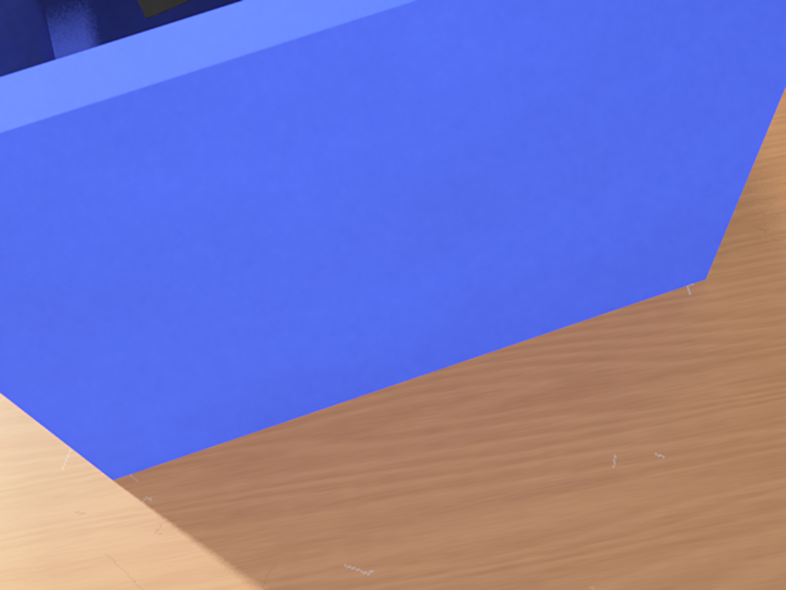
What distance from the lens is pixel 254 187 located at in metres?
0.207

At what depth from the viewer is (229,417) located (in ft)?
1.008

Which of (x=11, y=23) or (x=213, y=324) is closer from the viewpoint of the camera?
(x=213, y=324)

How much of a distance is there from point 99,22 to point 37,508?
0.189 metres

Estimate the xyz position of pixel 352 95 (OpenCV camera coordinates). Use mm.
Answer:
(-8, -37, 191)

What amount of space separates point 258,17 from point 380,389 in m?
0.170

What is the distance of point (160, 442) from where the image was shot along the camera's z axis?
0.307 m

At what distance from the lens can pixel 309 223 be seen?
22.6 centimetres

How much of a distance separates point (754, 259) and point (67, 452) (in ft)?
0.754

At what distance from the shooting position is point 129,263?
0.713 ft

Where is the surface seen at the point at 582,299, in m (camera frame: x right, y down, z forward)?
(0.058, 0.002, 0.314)

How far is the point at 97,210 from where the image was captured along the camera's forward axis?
0.197 metres

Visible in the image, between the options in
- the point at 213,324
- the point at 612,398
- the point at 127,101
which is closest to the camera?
the point at 127,101

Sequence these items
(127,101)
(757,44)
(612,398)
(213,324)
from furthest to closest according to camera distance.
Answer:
(612,398), (213,324), (757,44), (127,101)

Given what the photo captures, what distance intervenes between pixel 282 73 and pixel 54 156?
0.140ft

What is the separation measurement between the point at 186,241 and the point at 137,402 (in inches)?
3.07

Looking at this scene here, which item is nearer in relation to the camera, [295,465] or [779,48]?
[779,48]

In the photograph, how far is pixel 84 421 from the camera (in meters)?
0.278

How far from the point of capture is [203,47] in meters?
0.174

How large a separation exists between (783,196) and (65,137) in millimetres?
250

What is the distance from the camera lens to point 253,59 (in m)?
0.174

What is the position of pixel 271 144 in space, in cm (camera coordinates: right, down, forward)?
(-2.3, -2.9, 19.7)

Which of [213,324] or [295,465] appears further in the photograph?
[295,465]
